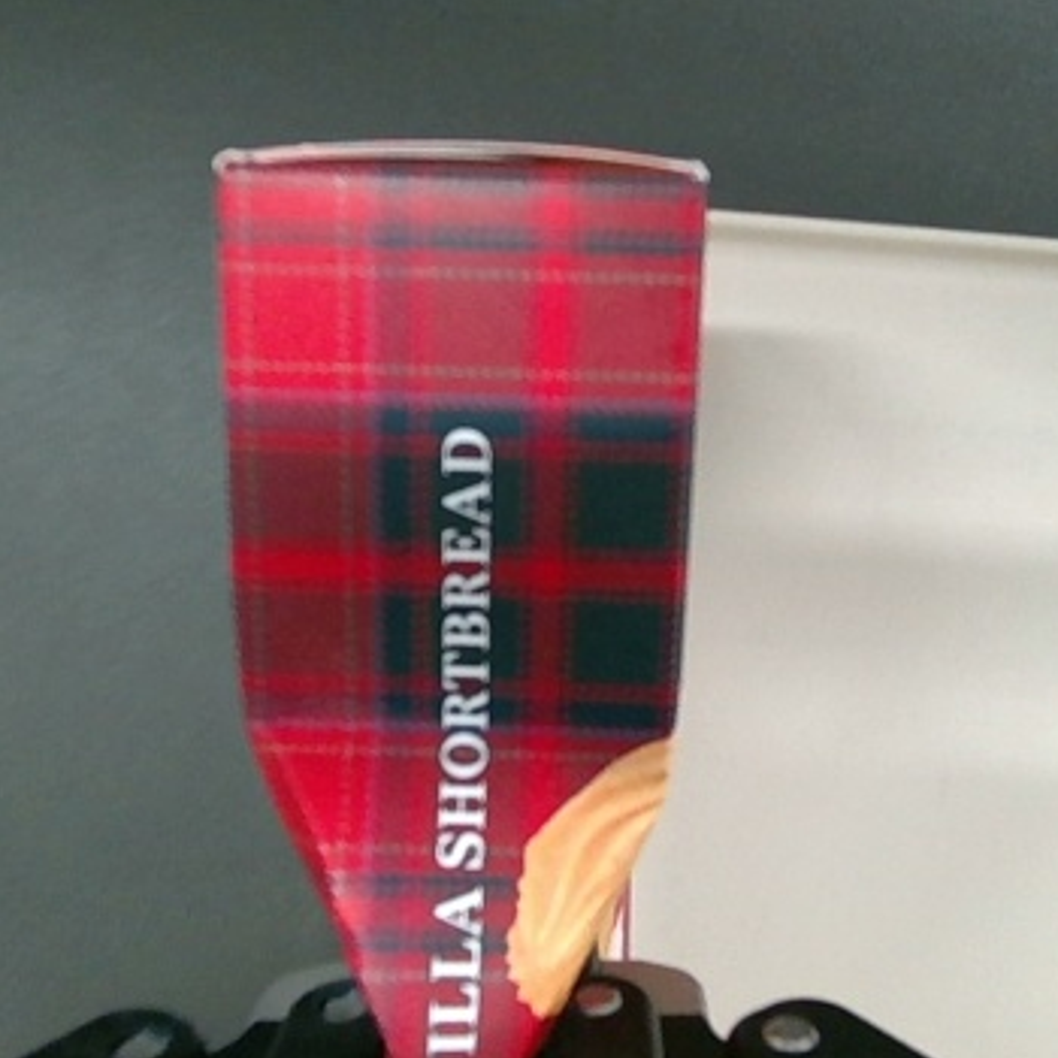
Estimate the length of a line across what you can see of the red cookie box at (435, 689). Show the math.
Real span ≈ 3.9 cm
Edge pixels: (243, 689), (675, 689)
Span in the image = 675 - 243 = 432 px
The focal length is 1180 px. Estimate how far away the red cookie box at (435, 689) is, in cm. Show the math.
Distance = focal length × real span / span in the image = 1180 × 3.9 / 432 = 10.7 cm
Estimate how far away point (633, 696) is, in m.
0.105
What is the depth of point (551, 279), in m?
0.096
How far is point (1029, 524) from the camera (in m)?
0.311
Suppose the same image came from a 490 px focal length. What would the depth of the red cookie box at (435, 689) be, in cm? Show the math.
Distance = focal length × real span / span in the image = 490 × 3.9 / 432 = 4.4 cm
